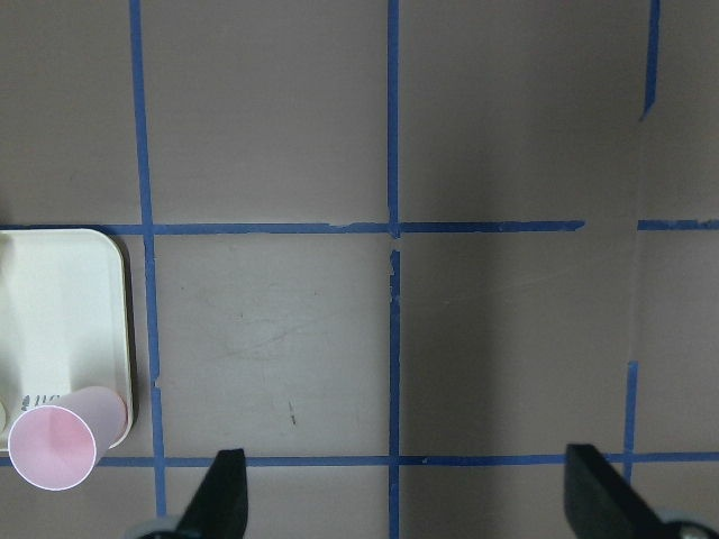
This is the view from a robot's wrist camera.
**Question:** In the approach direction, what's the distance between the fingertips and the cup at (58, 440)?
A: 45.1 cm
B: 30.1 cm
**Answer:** B: 30.1 cm

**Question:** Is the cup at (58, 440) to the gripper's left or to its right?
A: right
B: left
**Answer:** B: left

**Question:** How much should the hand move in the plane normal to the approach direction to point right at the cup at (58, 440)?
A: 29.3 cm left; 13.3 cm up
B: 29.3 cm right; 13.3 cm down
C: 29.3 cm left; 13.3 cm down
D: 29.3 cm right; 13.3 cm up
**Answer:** C: 29.3 cm left; 13.3 cm down

